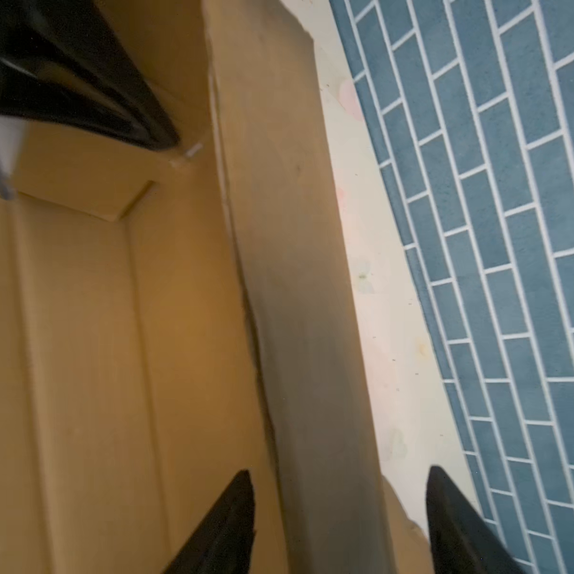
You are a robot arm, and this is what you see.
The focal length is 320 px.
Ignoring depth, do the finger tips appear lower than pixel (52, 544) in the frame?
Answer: No.
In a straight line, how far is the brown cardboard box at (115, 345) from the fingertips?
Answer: Approximately 16.1 cm.
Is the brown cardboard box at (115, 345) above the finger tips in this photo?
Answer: Yes.
